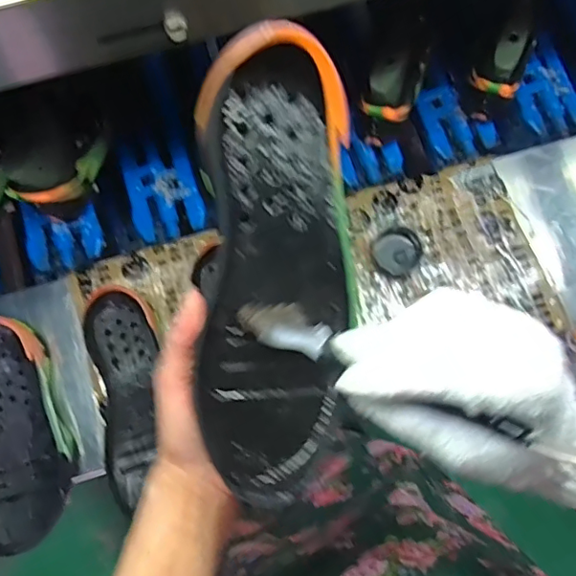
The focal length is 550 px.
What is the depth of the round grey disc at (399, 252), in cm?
68.3
